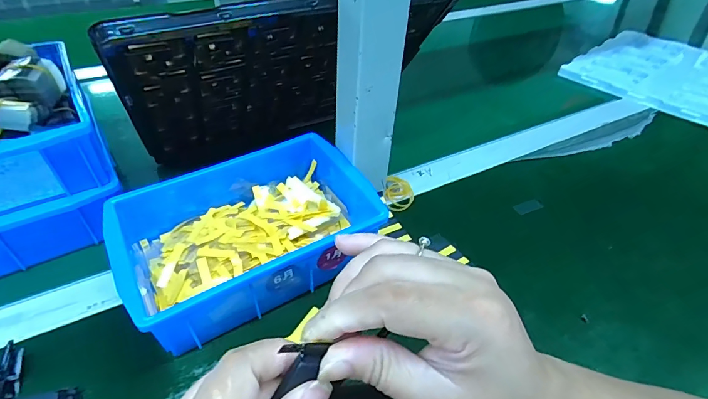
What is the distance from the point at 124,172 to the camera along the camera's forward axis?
0.53 metres

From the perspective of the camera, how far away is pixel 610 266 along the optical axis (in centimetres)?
37.9

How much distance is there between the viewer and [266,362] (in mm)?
158

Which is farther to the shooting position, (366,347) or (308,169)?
(308,169)

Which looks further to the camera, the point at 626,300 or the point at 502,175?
the point at 502,175

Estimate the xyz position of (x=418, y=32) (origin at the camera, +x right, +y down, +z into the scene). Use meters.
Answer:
(0.066, -0.172, 0.404)

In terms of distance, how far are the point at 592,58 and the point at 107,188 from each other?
802 millimetres

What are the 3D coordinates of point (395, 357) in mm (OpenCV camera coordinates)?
(17, 66, 164)

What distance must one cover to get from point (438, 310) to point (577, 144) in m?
0.47

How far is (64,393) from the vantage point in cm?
25.4

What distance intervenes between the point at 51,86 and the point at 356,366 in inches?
14.48

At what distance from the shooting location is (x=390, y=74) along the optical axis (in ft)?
1.04

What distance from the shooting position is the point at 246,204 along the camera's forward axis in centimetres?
38.6

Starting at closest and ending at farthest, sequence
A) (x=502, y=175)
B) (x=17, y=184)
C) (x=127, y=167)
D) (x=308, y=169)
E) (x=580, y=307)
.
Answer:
(x=17, y=184) → (x=580, y=307) → (x=308, y=169) → (x=502, y=175) → (x=127, y=167)

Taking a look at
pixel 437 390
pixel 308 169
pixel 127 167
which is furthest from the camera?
pixel 127 167

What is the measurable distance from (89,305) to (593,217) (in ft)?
1.65

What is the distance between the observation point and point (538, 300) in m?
0.34

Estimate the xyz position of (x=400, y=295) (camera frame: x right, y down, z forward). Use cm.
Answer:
(1.8, 3.7, 15.2)

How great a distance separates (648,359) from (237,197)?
0.38 meters

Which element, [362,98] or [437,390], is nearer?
[437,390]

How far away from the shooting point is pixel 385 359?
0.536 feet

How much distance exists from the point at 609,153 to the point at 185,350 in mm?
539

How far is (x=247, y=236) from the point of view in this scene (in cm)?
33.8
